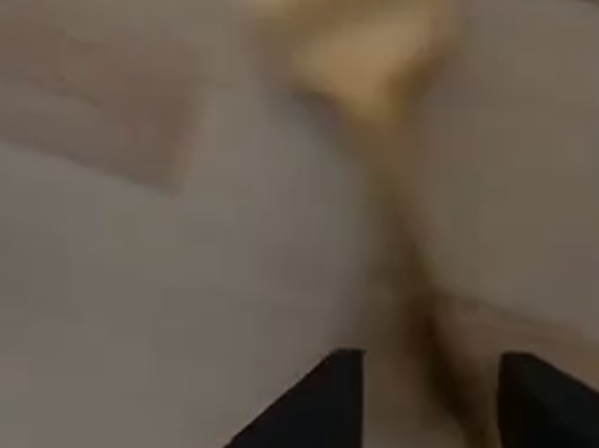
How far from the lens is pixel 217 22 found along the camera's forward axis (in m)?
0.110

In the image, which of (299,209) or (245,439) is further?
(299,209)

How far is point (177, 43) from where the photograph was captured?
0.112m

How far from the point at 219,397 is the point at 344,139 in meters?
0.045

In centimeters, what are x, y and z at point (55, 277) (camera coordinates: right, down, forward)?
(-3.7, 0.9, 12.1)

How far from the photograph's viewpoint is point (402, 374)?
4.51 inches

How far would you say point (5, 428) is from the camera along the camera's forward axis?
127mm

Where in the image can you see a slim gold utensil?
(367,43)

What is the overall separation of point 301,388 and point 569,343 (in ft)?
0.148

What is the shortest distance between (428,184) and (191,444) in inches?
2.21

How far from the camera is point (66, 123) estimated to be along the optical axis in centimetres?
11.7

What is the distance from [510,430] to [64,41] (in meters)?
0.083

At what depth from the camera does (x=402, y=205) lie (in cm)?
11.0

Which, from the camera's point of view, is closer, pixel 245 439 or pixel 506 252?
pixel 245 439

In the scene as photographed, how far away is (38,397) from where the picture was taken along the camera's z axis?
0.411ft

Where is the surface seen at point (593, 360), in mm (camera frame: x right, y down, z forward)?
(44, 20, 109)

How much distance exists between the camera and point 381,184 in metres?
0.110
